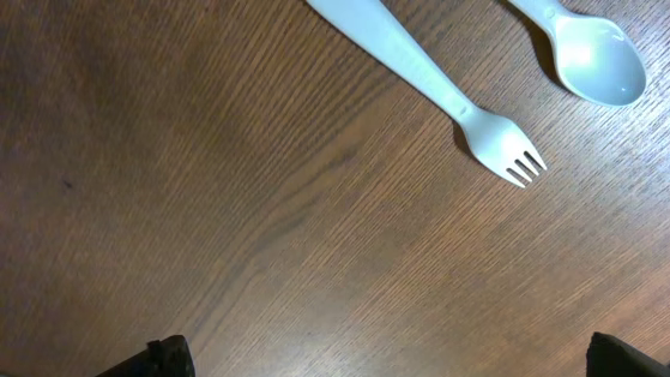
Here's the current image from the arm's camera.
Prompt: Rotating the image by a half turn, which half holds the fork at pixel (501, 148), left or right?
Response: Left.

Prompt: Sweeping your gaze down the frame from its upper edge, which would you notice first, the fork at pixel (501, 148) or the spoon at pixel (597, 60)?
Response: The spoon.

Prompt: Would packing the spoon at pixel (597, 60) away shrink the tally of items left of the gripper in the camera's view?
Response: No.

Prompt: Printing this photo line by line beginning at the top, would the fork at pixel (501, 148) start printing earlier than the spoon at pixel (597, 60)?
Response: No.

